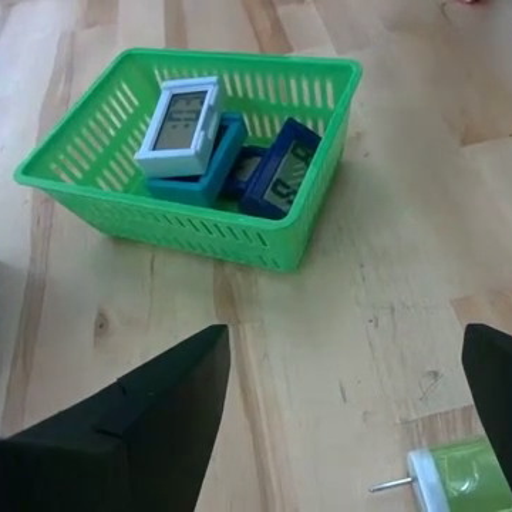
To face the light green plug adapter at (461, 477) head-on, the hand should translate 3.8 centimeters right and 5.9 centimeters down.
For the fingertips to be even with the light green plug adapter at (461, 477), the arm must advance 1.7 centimeters.
